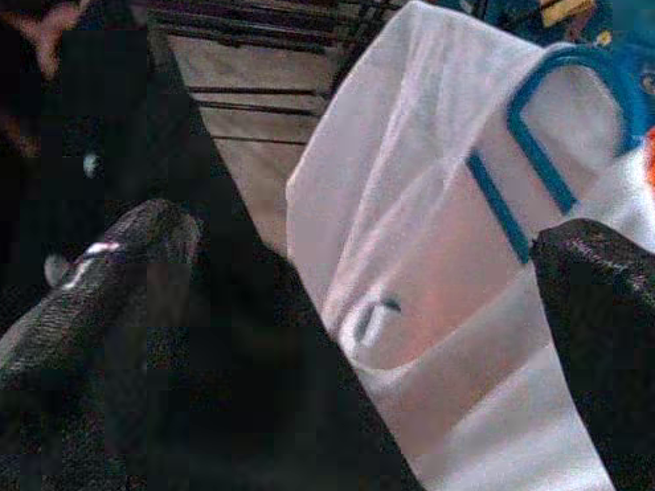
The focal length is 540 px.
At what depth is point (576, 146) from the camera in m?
0.28

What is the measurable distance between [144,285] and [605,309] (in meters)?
0.07

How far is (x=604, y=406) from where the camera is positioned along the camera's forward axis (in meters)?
0.08

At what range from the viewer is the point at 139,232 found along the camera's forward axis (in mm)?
80

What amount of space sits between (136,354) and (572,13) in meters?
0.84

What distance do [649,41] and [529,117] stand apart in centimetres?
51.6

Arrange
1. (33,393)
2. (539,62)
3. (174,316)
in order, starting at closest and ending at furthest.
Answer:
(33,393) → (174,316) → (539,62)

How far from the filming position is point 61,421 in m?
0.06

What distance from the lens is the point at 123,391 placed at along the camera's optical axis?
70mm

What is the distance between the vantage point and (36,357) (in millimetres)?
59

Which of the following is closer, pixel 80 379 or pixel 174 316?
pixel 80 379

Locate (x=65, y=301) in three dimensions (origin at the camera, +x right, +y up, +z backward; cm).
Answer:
(-3.2, -0.7, -6.6)

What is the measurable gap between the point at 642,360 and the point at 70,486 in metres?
0.07

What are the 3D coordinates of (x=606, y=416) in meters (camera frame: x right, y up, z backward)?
(0.041, -0.025, -0.082)

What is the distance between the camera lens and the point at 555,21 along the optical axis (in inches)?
31.01

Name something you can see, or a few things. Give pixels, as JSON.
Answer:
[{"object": "blue hanger", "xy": [555, 121]}, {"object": "white garment", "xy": [422, 261]}]

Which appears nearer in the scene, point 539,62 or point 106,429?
point 106,429

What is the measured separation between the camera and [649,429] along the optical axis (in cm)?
7.2
